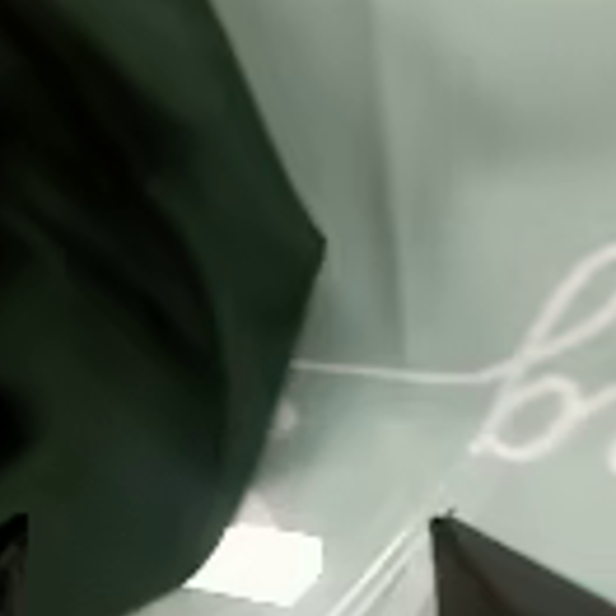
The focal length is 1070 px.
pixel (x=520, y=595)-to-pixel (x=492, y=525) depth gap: 41 mm
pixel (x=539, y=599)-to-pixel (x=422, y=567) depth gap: 55 mm
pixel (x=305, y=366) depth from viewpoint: 212 mm
